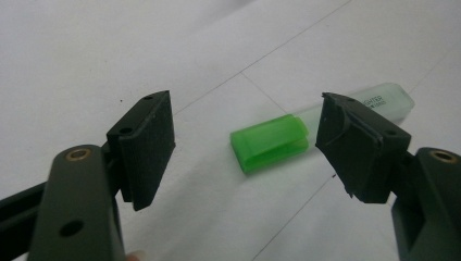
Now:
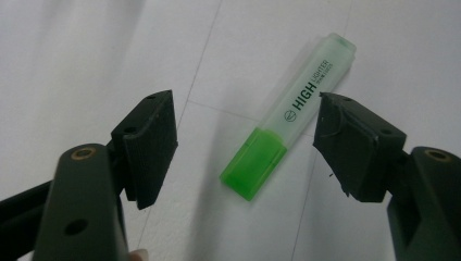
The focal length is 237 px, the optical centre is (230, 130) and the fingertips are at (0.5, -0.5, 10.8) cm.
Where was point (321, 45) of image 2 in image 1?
[380, 85]
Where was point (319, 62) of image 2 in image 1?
[373, 95]
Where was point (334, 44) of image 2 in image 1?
[394, 89]
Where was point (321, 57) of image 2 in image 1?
[377, 92]
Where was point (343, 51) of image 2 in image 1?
[400, 98]
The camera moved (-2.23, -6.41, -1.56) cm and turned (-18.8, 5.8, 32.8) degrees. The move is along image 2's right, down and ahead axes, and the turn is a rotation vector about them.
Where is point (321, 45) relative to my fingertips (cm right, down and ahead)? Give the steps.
Match in image 1: (380, 85)
Lens distortion: small
Corrected for the turn = (380, 85) rotated by (18.8, -5.8, -32.8) degrees = (297, -78)
Shift in y = -78 - 45 = -123 px
Pixels from centre = -78 - 130 = -208 px
Depth = (focal length * move down - pixels from centre * move ahead) / shift = (237 * (-6.41) - (-208) * (-1.56)) / (-123) = (-1519.17 - 324.48) / (-123) = -1843.65 / (-123) = 15.0 cm
Right of the camera = (x - centre x) * depth / focal length = (321 - 230) * 15.0 / 237 = 5.8 cm
Down from the camera = (y - centre y) * depth / focal length = (45 - 130) * 15.0 / 237 = -5.4 cm
Offset = (right, down, depth) - fingertips = (5.8, -5.4, 15.0) - (0.5, -0.5, 10.8) = (5.3, -4.9, 4.2) cm
Between the fingers? no
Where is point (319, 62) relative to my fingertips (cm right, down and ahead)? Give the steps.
Match in image 1: (373, 95)
Lens distortion: small
Corrected for the turn = (373, 95) rotated by (18.8, -5.8, -32.8) degrees = (295, -61)
Shift in y = -61 - 62 = -123 px
Pixels from centre = -61 - 130 = -191 px
Depth = (focal length * move down - pixels from centre * move ahead) / shift = (237 * (-6.41) - (-191) * (-1.56)) / (-123) = (-1519.17 - 297.96) / (-123) = -1817.13 / (-123) = 14.8 cm
Right of the camera = (x - centre x) * depth / focal length = (319 - 230) * 14.8 / 237 = 5.6 cm
Down from the camera = (y - centre y) * depth / focal length = (62 - 130) * 14.8 / 237 = -4.2 cm
Offset = (right, down, depth) - fingertips = (5.6, -4.2, 14.8) - (0.5, -0.5, 10.8) = (5.1, -3.7, 4.0) cm
Between the fingers? no
